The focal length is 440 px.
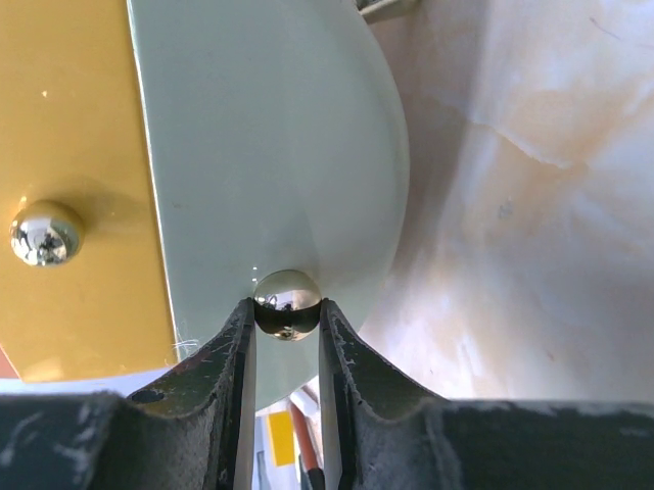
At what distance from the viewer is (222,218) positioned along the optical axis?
0.129m

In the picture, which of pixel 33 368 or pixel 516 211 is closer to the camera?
pixel 516 211

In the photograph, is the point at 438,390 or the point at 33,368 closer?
the point at 438,390

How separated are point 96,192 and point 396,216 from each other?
102 mm

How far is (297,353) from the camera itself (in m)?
0.171

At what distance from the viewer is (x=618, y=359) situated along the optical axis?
0.099m

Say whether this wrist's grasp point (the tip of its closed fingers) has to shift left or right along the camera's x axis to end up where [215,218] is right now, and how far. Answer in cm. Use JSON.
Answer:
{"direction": "left", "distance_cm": 2.1}

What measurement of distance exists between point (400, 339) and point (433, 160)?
83mm

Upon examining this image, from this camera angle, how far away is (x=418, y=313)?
182mm

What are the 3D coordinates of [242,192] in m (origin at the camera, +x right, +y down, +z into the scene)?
(-0.024, -0.015, 0.125)

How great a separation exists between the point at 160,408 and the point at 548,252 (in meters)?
0.098

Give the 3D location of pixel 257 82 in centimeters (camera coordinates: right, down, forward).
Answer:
(-1.7, -4.0, 10.8)

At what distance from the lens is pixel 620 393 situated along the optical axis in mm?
100

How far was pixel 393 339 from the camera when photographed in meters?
0.207

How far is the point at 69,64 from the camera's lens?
0.392 feet

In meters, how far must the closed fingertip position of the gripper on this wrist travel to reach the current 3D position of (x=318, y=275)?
0.014

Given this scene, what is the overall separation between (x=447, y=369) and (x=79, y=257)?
0.475 ft

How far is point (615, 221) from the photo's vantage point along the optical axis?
0.318 ft

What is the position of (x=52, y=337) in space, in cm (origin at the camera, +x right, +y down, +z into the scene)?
(-12.5, 4.2, 19.3)

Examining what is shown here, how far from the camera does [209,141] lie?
0.374 feet

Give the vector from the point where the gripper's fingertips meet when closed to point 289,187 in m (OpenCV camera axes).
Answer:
(0.001, -0.038, -0.021)

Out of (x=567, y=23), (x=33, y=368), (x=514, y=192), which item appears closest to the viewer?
(x=567, y=23)

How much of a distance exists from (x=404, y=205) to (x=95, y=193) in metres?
0.105

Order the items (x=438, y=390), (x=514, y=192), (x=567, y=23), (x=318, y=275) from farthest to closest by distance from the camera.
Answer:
(x=438, y=390) → (x=318, y=275) → (x=514, y=192) → (x=567, y=23)

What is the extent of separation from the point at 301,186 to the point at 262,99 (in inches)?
1.10

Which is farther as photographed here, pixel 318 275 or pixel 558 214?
pixel 318 275

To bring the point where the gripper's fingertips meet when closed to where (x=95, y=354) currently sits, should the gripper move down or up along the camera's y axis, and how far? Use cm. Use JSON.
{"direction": "down", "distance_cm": 3.2}
